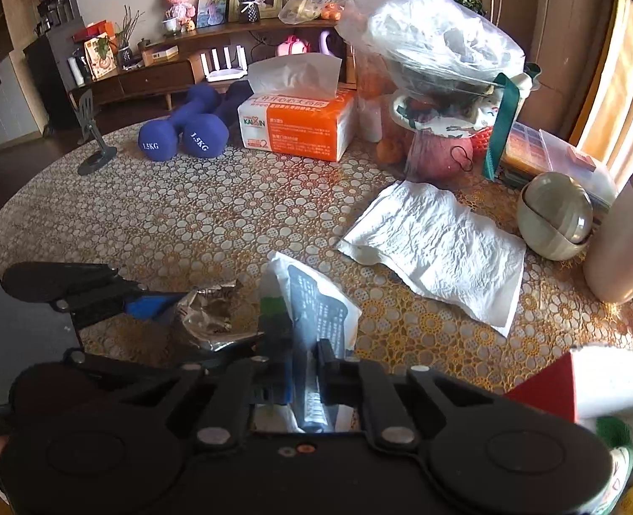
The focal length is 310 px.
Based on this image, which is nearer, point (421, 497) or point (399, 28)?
point (421, 497)

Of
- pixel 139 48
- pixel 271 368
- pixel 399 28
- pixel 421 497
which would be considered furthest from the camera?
pixel 139 48

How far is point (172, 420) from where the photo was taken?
0.06 m

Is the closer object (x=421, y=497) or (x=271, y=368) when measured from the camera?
(x=421, y=497)

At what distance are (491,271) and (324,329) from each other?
0.20 m

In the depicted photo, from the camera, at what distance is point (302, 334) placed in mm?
131

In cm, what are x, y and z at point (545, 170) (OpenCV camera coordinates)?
(28.6, -11.2, 30.3)

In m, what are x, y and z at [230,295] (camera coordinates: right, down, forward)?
(-0.058, 0.026, 0.207)

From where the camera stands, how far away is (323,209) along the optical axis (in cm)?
31.8

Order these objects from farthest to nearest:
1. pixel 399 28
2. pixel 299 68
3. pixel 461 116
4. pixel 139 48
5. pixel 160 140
pixel 139 48 → pixel 160 140 → pixel 299 68 → pixel 461 116 → pixel 399 28

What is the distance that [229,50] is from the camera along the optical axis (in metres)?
1.44

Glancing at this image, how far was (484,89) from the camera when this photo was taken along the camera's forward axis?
0.24 meters

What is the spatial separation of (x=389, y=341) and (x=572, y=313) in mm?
198

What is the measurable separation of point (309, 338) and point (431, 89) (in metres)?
0.27

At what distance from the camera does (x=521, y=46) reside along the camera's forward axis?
3.334 ft

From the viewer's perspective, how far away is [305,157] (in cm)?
37.9

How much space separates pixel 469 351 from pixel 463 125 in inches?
8.55

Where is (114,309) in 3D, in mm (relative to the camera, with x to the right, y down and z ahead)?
(-120, 30, 157)

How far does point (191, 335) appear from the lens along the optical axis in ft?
0.53

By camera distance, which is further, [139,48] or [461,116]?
[139,48]

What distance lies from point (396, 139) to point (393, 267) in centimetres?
17.0

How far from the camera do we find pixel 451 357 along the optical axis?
0.21 m

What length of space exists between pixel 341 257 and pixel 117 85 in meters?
2.11
